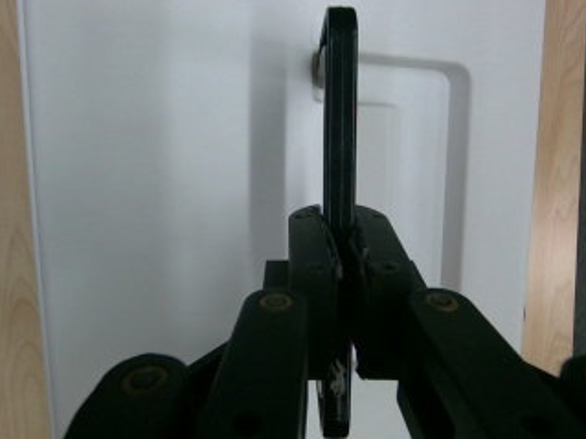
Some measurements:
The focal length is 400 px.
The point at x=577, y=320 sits 46.5 inches from the camera.
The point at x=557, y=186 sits 14.4 inches from the camera.
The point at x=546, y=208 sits 14.3 inches from the camera.
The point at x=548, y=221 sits 14.4 inches from the camera.
